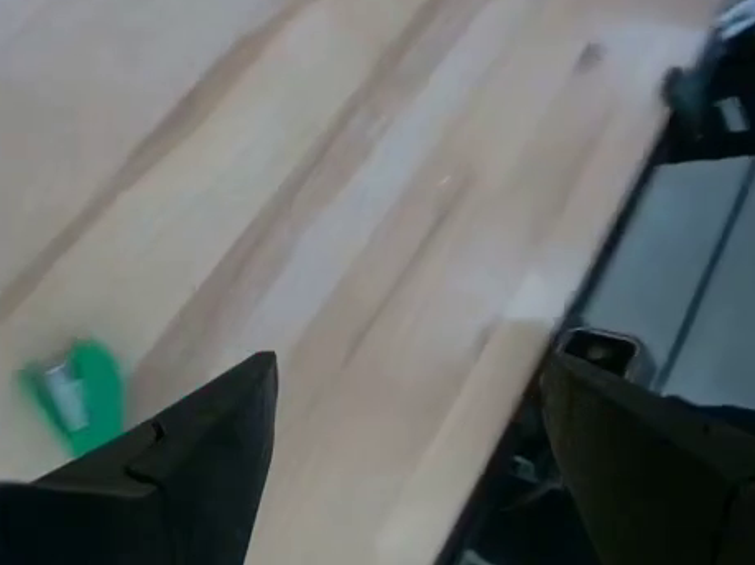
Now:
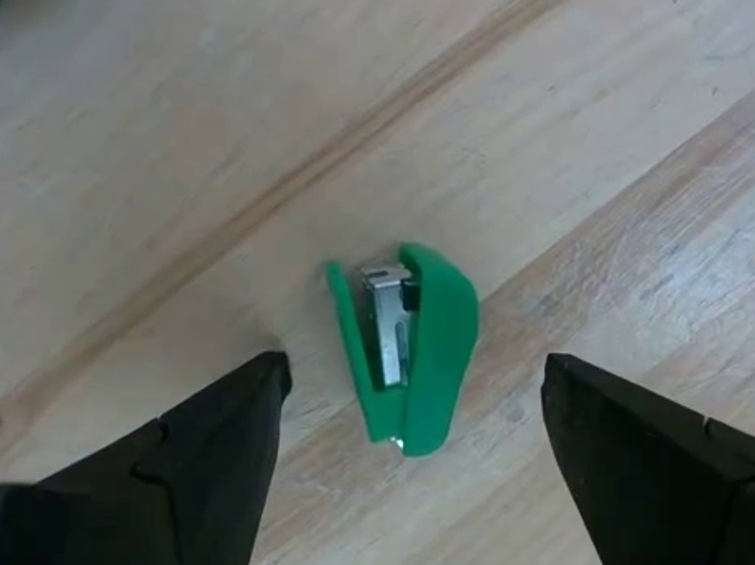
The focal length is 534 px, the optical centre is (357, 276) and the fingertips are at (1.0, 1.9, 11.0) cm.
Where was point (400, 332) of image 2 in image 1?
[78, 393]
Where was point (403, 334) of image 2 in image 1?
[80, 394]
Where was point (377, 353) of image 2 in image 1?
[60, 413]
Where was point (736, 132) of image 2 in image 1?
[267, 225]
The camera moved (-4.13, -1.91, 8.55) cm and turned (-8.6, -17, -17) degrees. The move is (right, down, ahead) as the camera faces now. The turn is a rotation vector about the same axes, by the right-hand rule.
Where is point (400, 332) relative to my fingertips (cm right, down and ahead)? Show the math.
Match in image 1: (78, 393)
Lens distortion: small
Without the rotation = (78, 393) rotated by (8.6, 17, 17) degrees = (250, 249)
Parallax in x = 250 - 400 = -150 px
Pixels from centre = 250 - 357 = -107 px
Depth = (focal length * move right - pixels from centre * move ahead) / parallax = (534 * (-4.13) - (-107) * 8.55) / (-150) = (-2205.42 - (-914.85)) / (-150) = -1290.57 / (-150) = 8.6 cm
Right of the camera = (x - centre x) * depth / focal length = (400 - 357) * 8.6 / 534 = 0.7 cm
Down from the camera = (y - centre y) * depth / focal length = (332 - 276) * 8.6 / 534 = 0.9 cm
Offset = (right, down, depth) - fingertips = (0.7, 0.9, 8.6) - (1.0, 1.9, 11.0) = (-0.3, -1.0, -2.4) cm
Would closing now pinch that exact spot? maybe
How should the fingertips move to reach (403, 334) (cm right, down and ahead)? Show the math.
Match in image 1: (80, 394)
Lens distortion: small
Without the rotation = (80, 394) rotated by (8.6, 17, 17) degrees = (251, 251)
Parallax in x = 251 - 403 = -152 px
Pixels from centre = 251 - 357 = -106 px
Depth = (focal length * move right - pixels from centre * move ahead) / parallax = (534 * (-4.13) - (-106) * 8.55) / (-152) = (-2205.42 - (-906.3)) / (-152) = -1299.12 / (-152) = 8.5 cm
Right of the camera = (x - centre x) * depth / focal length = (403 - 357) * 8.5 / 534 = 0.7 cm
Down from the camera = (y - centre y) * depth / focal length = (334 - 276) * 8.5 / 534 = 0.9 cm
Offset = (right, down, depth) - fingertips = (0.7, 0.9, 8.5) - (1.0, 1.9, 11.0) = (-0.3, -1.0, -2.5) cm
Would closing now pinch that exact spot? maybe
